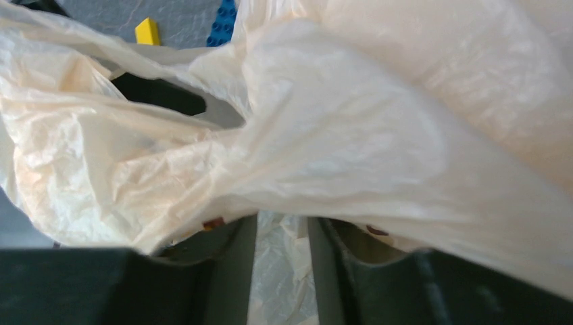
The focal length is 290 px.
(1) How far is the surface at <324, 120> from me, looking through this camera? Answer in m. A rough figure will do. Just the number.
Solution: 0.14
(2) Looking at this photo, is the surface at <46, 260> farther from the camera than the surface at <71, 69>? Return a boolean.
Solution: false
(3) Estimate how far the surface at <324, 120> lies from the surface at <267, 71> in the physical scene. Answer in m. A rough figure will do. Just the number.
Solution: 0.04
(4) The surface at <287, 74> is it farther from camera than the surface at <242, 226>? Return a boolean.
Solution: true
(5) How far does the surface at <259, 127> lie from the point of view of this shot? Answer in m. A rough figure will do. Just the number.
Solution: 0.14
